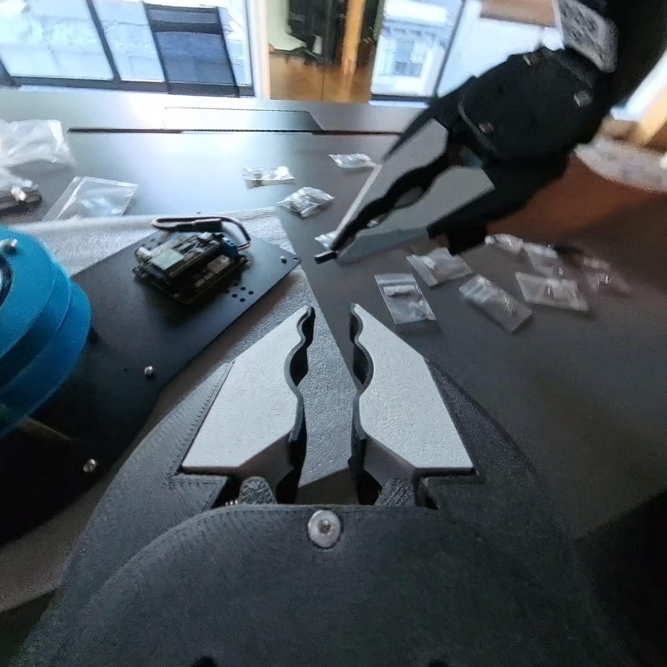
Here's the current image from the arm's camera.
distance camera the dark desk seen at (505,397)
20.7 centimeters, roughly.
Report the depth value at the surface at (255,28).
The camera is 233.6 centimeters from the surface at (255,28).
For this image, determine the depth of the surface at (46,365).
12.4 centimeters.
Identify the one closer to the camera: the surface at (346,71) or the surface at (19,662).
The surface at (19,662), I think.
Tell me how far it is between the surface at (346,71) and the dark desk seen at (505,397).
About 323.4 centimeters, straight-line.
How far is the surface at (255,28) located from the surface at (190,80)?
It's about 113.1 centimeters.
